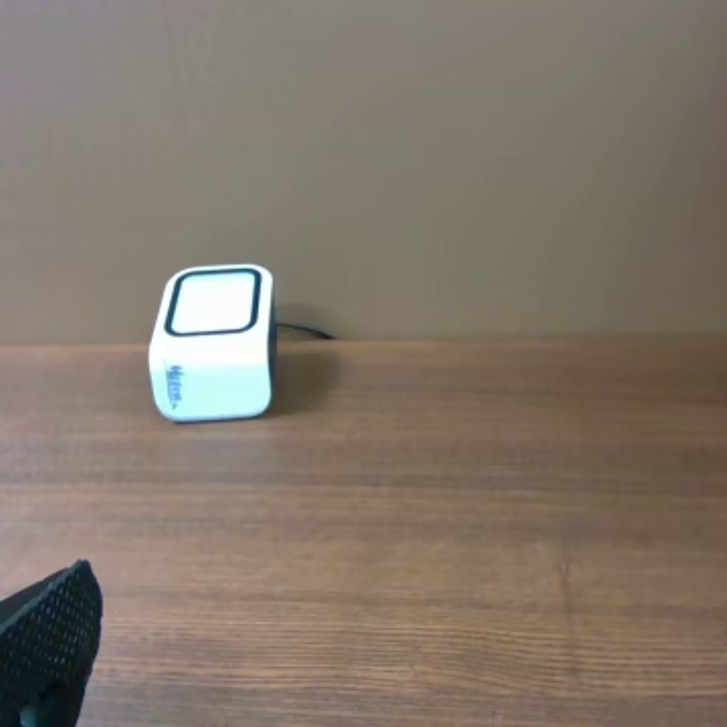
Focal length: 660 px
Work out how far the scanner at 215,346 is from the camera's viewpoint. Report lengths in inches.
Maybe 19.5 inches.
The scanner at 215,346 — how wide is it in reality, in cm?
Maybe 9.5 centimeters.
